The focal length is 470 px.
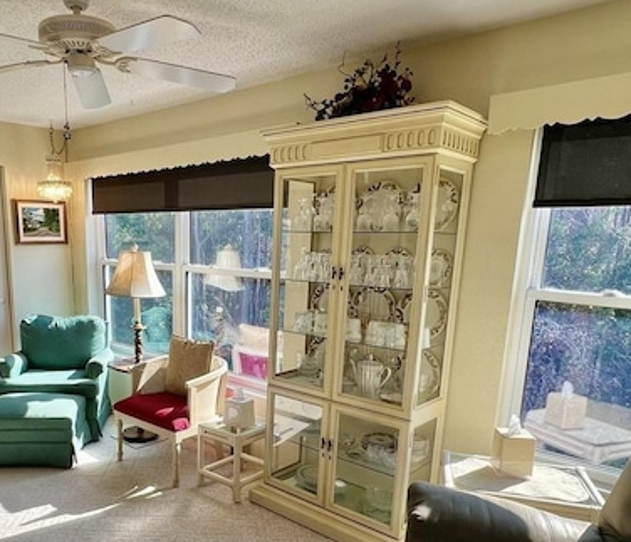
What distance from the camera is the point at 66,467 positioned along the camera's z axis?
3143 mm

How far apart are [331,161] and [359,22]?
1.93 ft

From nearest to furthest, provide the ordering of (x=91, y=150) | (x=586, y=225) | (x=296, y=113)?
1. (x=586, y=225)
2. (x=296, y=113)
3. (x=91, y=150)

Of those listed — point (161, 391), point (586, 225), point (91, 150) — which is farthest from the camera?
point (91, 150)

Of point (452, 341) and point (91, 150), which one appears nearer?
point (452, 341)

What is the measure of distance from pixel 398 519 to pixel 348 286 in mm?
1154

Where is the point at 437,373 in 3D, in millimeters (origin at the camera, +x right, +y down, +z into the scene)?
(620, 519, 2272)

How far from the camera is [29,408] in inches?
124

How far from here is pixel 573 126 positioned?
1943 millimetres

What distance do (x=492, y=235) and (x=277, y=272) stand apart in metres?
1.16

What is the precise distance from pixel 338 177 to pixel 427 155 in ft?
1.56

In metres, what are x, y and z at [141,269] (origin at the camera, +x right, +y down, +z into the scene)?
(-1.21, 0.01, 3.59)

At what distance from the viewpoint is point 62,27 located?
185 cm

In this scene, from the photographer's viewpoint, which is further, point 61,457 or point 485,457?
point 61,457

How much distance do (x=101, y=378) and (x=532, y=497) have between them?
301 cm

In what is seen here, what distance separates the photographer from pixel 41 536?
241cm

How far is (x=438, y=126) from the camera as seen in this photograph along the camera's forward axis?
1.98 m

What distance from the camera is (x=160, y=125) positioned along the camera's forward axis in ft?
12.5

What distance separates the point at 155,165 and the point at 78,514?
2.37 meters

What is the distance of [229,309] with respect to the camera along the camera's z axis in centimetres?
362

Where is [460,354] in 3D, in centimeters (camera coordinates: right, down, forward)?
(73, 42, 224)

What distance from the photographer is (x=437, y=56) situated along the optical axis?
7.59ft

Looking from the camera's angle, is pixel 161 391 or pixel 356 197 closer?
pixel 356 197
